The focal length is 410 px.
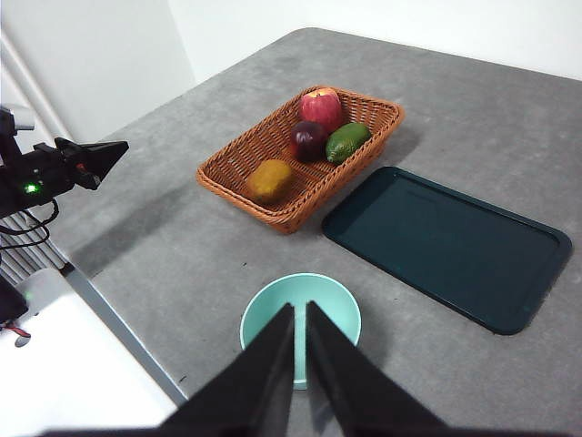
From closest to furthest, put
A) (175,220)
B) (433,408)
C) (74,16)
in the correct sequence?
1. (433,408)
2. (175,220)
3. (74,16)

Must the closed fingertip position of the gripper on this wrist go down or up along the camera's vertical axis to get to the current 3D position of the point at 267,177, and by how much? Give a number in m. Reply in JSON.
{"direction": "up", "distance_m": 0.083}

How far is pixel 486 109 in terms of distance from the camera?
68.5cm

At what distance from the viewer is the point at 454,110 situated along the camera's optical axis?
0.699m

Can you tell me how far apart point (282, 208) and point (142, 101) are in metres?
1.097

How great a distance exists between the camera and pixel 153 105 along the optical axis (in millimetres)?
1490

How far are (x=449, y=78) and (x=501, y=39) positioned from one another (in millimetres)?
113

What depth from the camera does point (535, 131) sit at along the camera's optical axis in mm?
629

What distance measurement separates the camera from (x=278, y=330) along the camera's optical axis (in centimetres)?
10.2

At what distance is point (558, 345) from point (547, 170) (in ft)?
0.875

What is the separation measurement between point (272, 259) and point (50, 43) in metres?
1.086

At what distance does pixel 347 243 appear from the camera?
0.527m

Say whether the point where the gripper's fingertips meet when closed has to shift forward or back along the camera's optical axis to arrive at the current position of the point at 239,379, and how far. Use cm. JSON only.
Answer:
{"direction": "back", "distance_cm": 4.3}

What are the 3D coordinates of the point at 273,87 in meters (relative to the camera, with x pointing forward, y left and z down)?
(0.852, 0.052, -0.269)

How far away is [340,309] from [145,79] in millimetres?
1284

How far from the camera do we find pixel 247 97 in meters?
0.840

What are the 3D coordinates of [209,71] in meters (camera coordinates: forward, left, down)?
(1.464, 0.316, -0.519)

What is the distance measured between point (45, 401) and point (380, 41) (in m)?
0.890

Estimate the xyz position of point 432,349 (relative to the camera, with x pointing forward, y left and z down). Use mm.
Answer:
(419, -137, 134)

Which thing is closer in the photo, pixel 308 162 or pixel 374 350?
pixel 374 350

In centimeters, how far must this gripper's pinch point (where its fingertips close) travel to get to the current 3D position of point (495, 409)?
33.7

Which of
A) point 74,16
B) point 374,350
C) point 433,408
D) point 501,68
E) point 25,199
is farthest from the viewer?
point 74,16

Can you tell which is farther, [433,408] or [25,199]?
[25,199]

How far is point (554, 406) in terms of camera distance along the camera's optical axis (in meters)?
0.365

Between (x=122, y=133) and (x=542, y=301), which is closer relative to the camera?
(x=542, y=301)

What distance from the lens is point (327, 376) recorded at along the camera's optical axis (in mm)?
84

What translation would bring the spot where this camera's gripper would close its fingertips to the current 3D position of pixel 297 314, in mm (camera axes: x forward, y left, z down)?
(329, 2, 78)
